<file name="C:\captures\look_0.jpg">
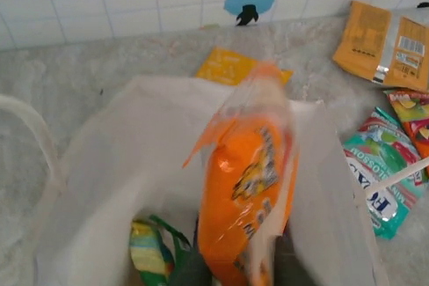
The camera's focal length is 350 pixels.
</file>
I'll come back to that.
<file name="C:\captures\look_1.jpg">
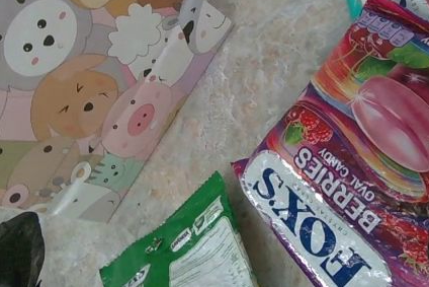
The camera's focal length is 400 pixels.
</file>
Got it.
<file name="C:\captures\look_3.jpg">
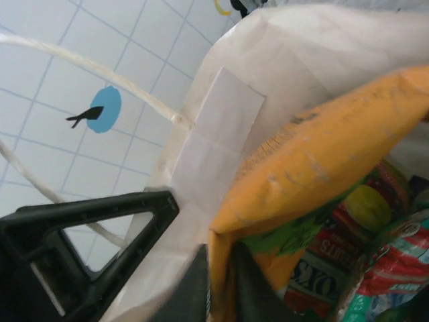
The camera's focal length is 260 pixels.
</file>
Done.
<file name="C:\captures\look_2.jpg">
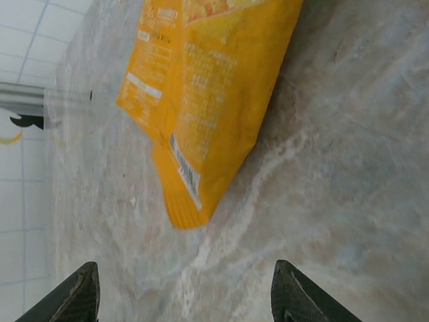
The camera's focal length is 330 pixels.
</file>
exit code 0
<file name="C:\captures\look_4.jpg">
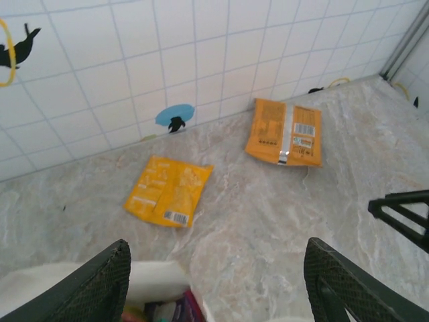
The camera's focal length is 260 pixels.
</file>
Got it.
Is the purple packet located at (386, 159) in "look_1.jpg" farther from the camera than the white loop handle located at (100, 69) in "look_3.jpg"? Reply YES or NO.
NO
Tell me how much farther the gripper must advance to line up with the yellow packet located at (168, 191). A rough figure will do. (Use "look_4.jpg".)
34 centimetres
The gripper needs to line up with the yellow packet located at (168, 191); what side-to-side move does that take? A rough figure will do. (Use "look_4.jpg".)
9 centimetres to the left
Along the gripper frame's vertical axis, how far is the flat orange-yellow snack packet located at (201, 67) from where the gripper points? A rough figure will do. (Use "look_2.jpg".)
5 centimetres up
